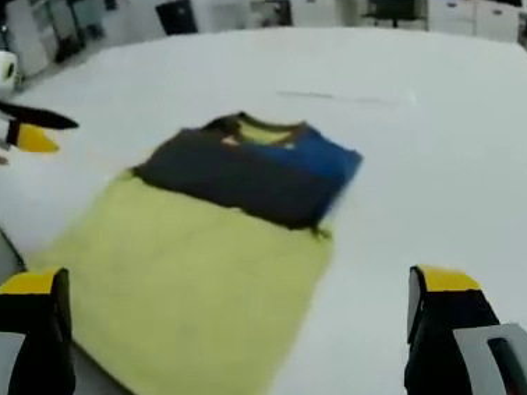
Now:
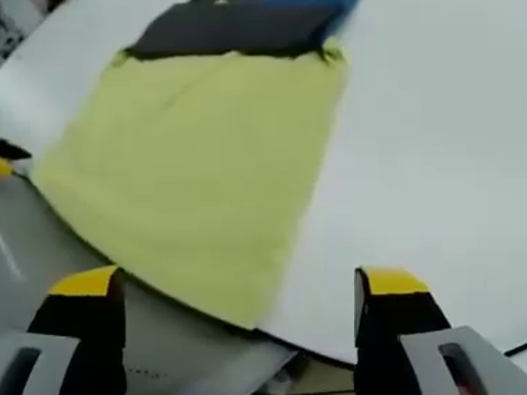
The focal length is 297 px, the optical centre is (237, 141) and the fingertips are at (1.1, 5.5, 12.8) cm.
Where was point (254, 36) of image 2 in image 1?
[258, 200]
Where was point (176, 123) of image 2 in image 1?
[178, 269]
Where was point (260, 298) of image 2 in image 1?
out of view
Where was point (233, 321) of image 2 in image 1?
out of view
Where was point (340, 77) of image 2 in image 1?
[327, 255]
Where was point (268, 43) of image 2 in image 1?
[270, 211]
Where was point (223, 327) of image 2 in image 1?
out of view
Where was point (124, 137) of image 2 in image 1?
[127, 266]
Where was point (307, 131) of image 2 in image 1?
[291, 305]
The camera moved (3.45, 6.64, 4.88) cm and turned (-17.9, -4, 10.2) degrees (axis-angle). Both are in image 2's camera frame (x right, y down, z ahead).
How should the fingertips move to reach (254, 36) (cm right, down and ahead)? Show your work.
Same point in image 1: (258, 200)
Lens distortion: too large to triangulate
Depth by eye ≈ 32.1 cm
Right of the camera ≈ 1.9 cm
Down from the camera ≈ -11.9 cm
From the fingertips = (right, down, depth) − fingertips = (1.9, -11.9, 32.1) − (1.1, 5.5, 12.8) = (0.8, -17.4, 19.3) cm
Is that point where the fingertips would close? no
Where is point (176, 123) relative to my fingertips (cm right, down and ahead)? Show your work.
Same point in image 1: (178, 269)
Lens distortion: too large to triangulate
Depth by eye ≈ 28.9 cm
Right of the camera ≈ -6.1 cm
Down from the camera ≈ -1.8 cm
From the fingertips = (right, down, depth) − fingertips = (-6.1, -1.8, 28.9) − (1.1, 5.5, 12.8) = (-7.2, -7.3, 16.1) cm
Is that point where the fingertips would close? no
